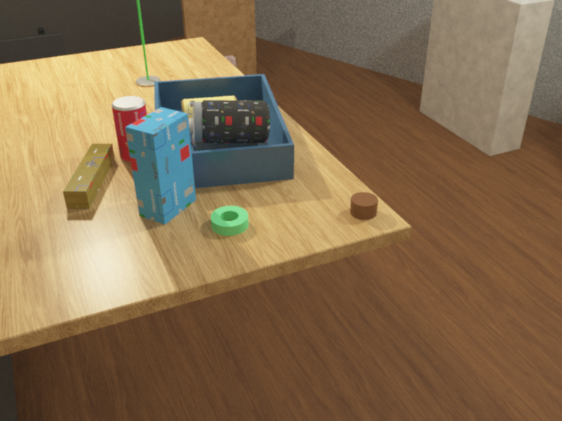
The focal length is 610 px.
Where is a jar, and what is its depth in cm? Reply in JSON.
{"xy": [231, 121], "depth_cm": 114.9}
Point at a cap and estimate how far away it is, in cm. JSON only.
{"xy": [364, 205], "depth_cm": 105.2}
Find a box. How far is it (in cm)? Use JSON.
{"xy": [89, 176], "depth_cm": 112.6}
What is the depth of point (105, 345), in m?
1.92
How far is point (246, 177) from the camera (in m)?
1.17
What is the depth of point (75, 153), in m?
1.28
